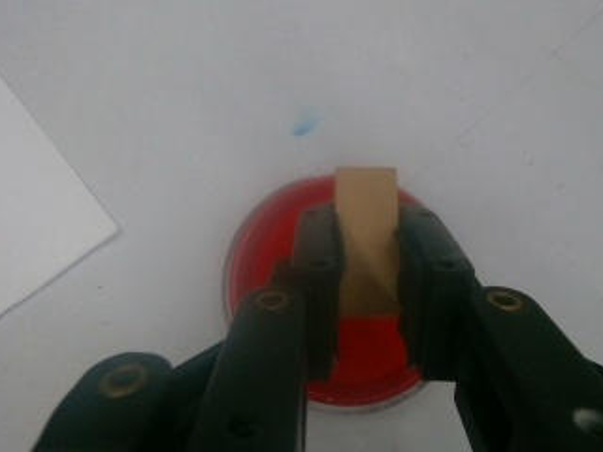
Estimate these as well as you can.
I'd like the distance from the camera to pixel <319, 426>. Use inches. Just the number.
5.2
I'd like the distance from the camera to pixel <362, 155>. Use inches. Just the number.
6.5
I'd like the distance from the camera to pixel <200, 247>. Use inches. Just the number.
5.9
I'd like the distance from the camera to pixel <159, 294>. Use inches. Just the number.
5.7
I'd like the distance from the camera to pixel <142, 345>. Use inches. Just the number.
5.5
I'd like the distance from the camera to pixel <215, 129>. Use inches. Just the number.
6.6
